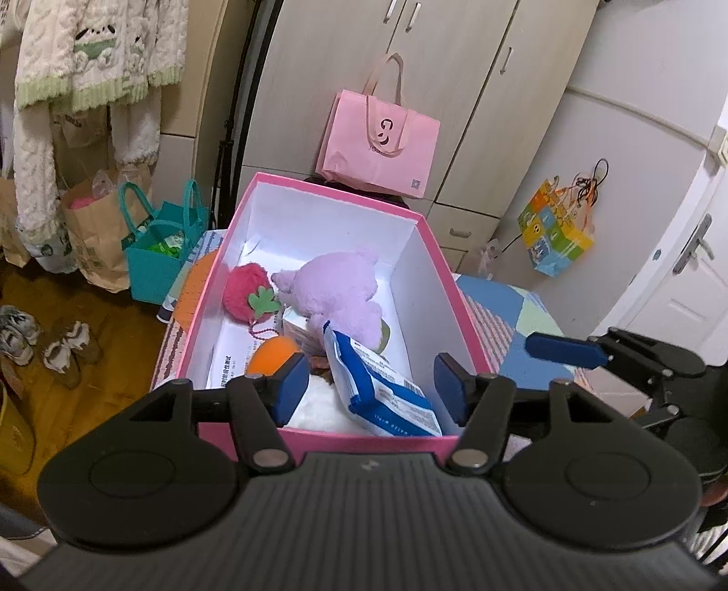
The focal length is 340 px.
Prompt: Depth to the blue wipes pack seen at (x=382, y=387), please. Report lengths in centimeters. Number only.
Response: 22.6

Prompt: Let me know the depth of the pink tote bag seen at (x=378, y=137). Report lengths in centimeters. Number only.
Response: 91.1

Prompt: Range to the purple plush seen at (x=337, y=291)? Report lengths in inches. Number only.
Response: 11.3

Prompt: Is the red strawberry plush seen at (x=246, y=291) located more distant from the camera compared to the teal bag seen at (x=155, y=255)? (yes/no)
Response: no

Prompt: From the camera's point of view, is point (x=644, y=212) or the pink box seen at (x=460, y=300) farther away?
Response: point (x=644, y=212)

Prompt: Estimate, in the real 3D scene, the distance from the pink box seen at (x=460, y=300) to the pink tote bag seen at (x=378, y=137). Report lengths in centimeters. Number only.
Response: 75.3

